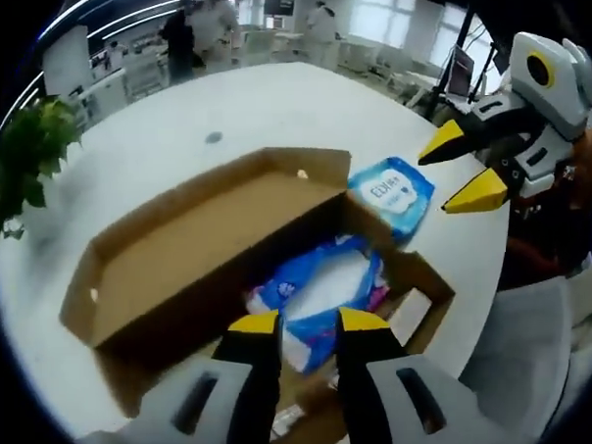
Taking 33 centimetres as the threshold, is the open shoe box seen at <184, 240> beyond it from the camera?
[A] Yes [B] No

B

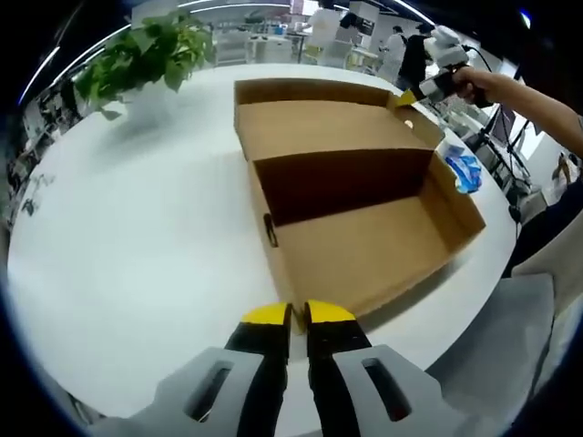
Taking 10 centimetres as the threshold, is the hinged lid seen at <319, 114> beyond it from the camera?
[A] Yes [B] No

A

